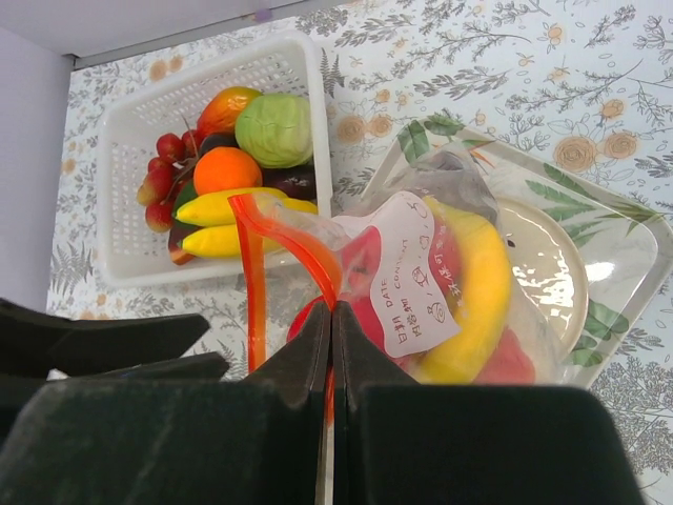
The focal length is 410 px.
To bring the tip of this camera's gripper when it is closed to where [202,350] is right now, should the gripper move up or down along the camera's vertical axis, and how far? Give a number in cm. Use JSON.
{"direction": "down", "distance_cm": 11.8}

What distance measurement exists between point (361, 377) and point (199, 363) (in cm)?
16.4

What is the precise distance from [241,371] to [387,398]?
0.576 metres

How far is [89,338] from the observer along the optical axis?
0.805 ft

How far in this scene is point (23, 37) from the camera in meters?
0.755

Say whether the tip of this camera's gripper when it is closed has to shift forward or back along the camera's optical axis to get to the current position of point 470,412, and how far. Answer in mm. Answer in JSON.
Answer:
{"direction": "back", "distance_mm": 117}

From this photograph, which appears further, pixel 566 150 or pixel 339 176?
pixel 339 176

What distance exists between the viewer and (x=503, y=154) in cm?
45.0

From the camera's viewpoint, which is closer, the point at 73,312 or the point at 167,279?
the point at 167,279

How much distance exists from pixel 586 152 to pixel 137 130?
584 mm

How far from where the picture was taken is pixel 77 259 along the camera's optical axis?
73.8cm

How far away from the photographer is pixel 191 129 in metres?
0.576

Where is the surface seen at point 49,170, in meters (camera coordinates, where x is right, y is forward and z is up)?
(-0.564, 0.802, 0.169)

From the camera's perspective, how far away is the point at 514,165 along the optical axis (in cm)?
44.7

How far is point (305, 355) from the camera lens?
9.4 centimetres

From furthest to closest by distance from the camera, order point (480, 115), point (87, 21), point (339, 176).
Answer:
point (87, 21), point (339, 176), point (480, 115)

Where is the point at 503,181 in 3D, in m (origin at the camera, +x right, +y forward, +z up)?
(0.182, 0.450, 0.083)

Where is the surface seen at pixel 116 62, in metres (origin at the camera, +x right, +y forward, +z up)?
(-0.401, 0.742, 0.353)

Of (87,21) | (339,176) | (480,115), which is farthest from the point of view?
(87,21)

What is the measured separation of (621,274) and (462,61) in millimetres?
293

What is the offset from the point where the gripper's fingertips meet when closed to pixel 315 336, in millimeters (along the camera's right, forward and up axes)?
(-4, -42, -1)

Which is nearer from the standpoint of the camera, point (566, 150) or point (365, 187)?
point (566, 150)

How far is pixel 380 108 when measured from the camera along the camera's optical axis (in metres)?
0.523

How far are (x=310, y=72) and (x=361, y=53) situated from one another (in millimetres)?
133

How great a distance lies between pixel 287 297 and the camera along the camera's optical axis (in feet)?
1.816

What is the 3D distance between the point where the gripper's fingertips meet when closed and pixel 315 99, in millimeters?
344

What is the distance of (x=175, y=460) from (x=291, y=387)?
46 mm
